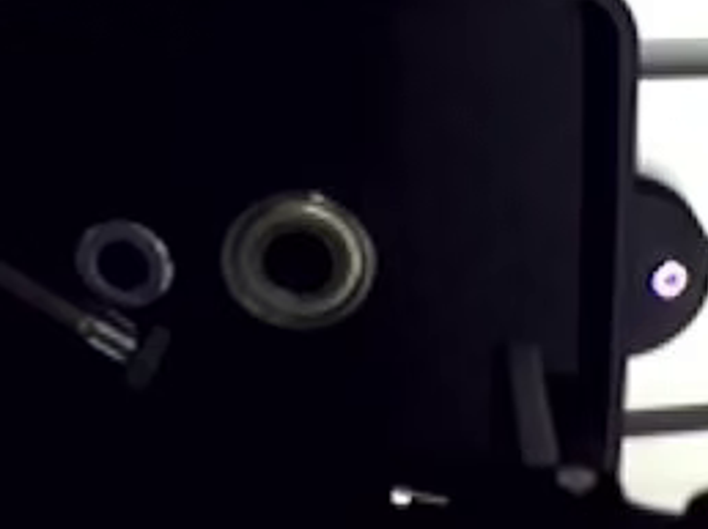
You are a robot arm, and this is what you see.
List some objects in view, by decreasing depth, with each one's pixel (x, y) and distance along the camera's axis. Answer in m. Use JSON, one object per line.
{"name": "metal washer", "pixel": [160, 264], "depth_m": 0.242}
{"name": "metal washer", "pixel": [330, 223], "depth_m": 0.233}

